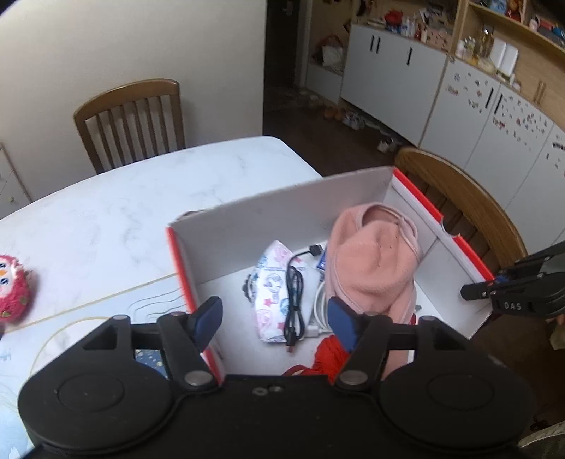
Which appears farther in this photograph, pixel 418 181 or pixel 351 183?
pixel 418 181

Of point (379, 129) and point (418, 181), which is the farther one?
point (379, 129)

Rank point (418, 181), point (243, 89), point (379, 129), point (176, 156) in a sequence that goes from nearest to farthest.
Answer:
point (176, 156)
point (418, 181)
point (243, 89)
point (379, 129)

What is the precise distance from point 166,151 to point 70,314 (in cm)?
93.0

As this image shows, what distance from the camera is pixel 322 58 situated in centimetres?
230.2

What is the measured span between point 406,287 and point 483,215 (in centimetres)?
39.7

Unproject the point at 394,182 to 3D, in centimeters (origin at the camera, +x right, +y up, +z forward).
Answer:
(15.0, 7.5, 31.4)

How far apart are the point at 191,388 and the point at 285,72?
3.183 m

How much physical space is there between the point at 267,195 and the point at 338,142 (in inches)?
77.63

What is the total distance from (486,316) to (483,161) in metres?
1.635

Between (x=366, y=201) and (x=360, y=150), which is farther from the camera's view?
(x=360, y=150)

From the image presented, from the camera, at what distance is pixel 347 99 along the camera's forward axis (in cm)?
220.3

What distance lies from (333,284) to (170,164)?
38.5 cm

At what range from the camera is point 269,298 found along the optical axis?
26.4 centimetres

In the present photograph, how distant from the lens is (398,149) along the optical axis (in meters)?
1.941

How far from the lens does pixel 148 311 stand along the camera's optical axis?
27.9 centimetres

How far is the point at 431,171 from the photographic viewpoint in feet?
1.748

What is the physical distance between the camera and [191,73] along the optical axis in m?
0.920

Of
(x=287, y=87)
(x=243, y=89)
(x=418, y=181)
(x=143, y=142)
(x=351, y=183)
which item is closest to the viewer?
(x=351, y=183)

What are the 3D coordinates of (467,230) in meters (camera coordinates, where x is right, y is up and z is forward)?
(0.450, 0.022, 0.516)

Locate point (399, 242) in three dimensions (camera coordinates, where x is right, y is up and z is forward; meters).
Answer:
(0.116, -0.002, 0.236)

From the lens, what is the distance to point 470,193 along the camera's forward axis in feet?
1.547

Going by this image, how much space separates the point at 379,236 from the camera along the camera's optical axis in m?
0.275
